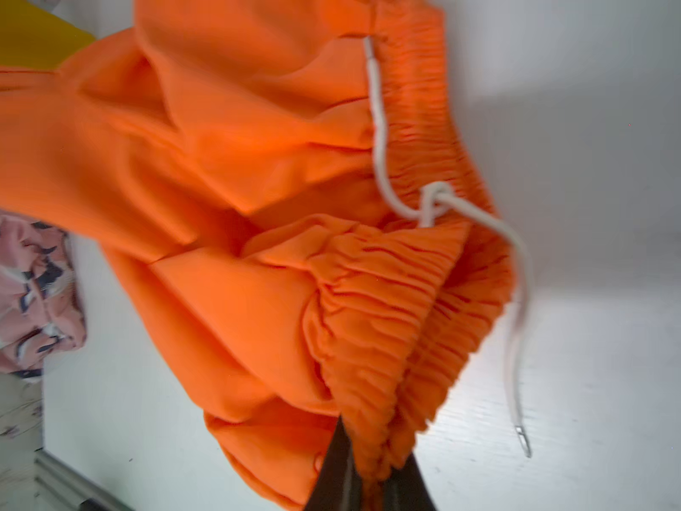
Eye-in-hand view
The distance from the camera to point 172,213 is 18.0 centimeters.
Point 485,463 sits 17.0 centimeters from the camera.
The camera sees point 675,394 at a depth of 12.7 centimeters.
